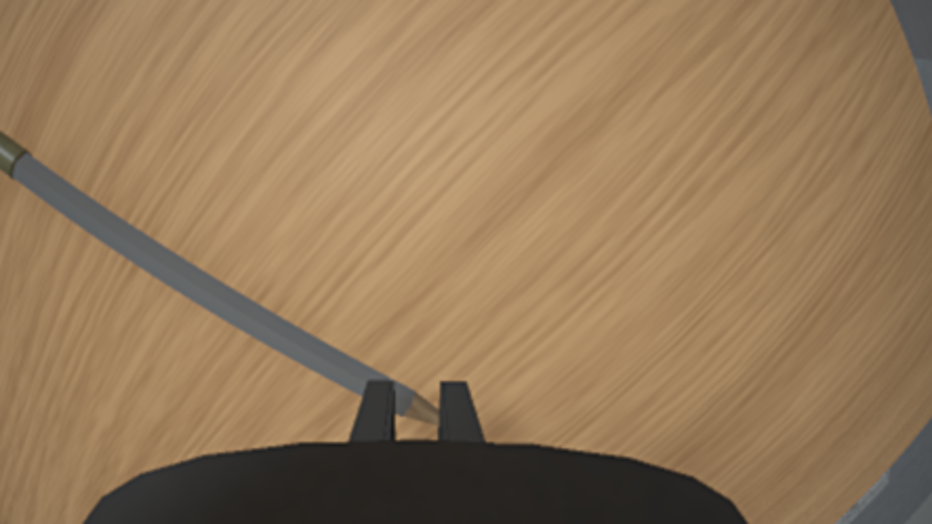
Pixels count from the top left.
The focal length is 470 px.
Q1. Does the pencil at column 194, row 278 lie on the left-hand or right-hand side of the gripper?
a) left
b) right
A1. a

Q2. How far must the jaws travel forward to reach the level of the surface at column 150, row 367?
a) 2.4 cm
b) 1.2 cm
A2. b

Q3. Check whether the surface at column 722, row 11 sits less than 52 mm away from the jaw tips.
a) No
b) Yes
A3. a

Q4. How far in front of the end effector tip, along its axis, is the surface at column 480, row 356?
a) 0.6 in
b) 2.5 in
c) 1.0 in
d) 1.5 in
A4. a

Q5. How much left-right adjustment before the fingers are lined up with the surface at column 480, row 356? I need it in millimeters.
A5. 14 mm right

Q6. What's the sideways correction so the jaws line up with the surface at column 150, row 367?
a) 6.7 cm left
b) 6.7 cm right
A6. a

